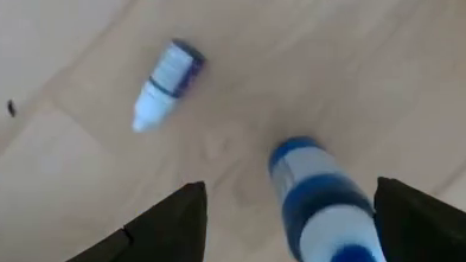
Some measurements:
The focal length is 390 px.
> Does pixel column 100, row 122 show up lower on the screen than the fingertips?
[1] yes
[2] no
2
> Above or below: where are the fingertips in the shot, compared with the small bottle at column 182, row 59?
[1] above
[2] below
2
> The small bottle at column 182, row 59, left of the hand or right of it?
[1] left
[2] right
1
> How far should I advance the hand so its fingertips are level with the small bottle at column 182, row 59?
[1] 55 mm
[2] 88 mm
2
